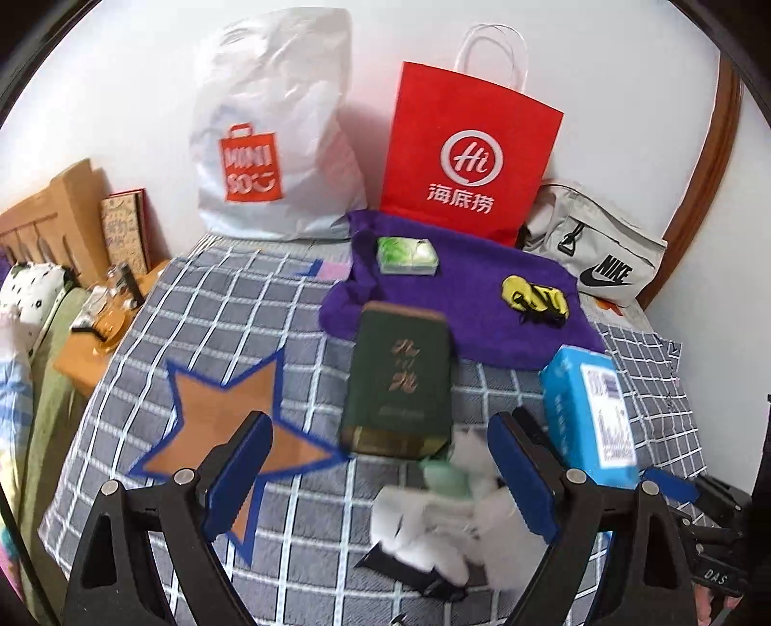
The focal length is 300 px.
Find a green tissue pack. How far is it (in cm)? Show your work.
Location: (407, 256)
Edge pixels: (376, 255), (438, 257)
Size in pixels = √((438 - 376)² + (257 - 255)²) = 62 px
Real size ≈ 8.3 cm
Distance from the camera = focal length · real size / size in pixels = 300 · 8.3 / 62 = 40.2 cm
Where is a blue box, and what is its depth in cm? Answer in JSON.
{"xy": [587, 413], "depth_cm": 22.1}
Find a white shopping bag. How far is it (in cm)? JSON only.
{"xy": [274, 140], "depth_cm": 25.5}
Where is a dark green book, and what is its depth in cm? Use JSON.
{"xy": [399, 380], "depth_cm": 21.3}
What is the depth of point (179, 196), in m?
0.490
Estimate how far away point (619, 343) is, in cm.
38.8
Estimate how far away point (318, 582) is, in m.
0.157
